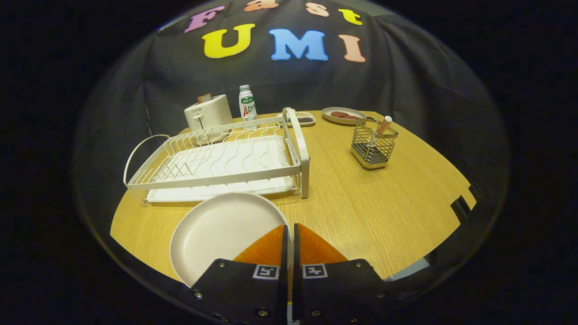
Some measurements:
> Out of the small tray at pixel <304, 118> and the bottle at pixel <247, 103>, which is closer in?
The bottle.
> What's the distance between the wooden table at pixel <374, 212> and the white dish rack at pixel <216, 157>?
8.7 inches.
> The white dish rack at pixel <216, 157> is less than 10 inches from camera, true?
Yes.
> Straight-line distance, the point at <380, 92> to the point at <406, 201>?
20.4 inches.
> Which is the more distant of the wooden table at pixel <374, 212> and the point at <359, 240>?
The wooden table at pixel <374, 212>.
